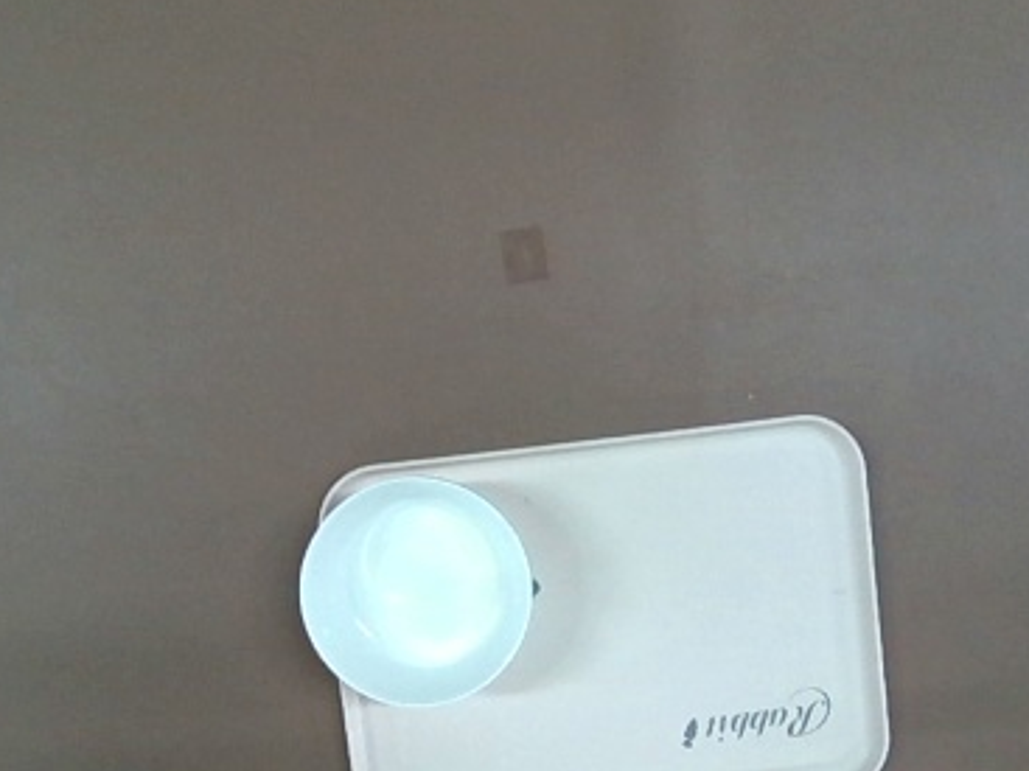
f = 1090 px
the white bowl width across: 0.120 m.
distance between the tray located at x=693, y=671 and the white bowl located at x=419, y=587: 0.163 m.
